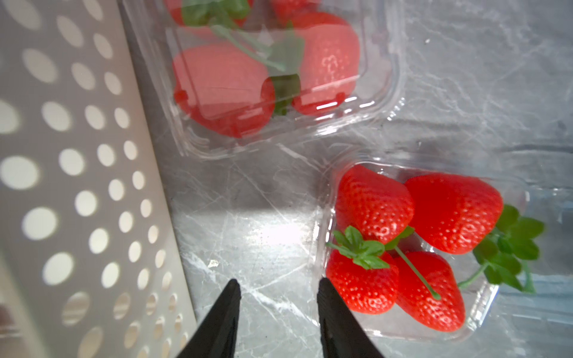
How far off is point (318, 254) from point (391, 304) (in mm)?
48

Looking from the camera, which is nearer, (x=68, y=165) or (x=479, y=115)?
(x=68, y=165)

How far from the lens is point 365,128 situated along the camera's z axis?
119mm

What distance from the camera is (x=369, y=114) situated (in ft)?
0.384

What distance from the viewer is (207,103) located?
8.0cm

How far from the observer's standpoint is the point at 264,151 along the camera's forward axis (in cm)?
12.2

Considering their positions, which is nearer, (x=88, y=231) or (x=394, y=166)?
(x=88, y=231)

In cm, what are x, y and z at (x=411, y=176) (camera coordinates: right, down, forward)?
(8.2, 0.0, 12.6)

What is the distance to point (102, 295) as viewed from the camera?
7.8 cm

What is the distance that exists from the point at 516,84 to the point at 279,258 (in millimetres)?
171

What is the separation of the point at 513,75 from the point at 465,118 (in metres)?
0.031

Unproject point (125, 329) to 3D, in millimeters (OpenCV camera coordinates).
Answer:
(-67, 62, 87)

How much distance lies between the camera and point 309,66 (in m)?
0.079

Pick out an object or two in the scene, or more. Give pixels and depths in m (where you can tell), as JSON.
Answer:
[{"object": "closed container", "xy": [217, 146], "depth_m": 0.122}, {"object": "white perforated basket", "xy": [77, 186], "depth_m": 0.074}, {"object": "flimsy clear plastic clamshell", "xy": [483, 313]}, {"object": "open container", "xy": [324, 198], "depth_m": 0.129}]

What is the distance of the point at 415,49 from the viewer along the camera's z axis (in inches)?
4.30

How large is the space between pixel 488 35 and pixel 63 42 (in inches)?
7.75

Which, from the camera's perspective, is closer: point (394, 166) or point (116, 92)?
point (116, 92)

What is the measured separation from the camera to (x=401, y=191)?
0.337 ft
